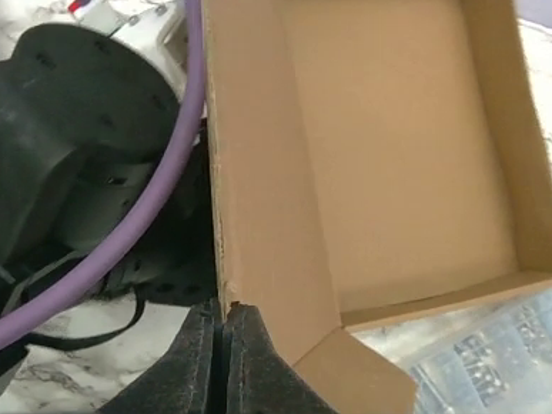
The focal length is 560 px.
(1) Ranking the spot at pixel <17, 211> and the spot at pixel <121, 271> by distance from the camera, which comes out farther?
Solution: That's the spot at pixel <121, 271>.
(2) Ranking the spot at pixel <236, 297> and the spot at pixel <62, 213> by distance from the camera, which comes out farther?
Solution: That's the spot at pixel <62, 213>.
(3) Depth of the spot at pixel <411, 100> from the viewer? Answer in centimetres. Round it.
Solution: Close to 47 centimeters.
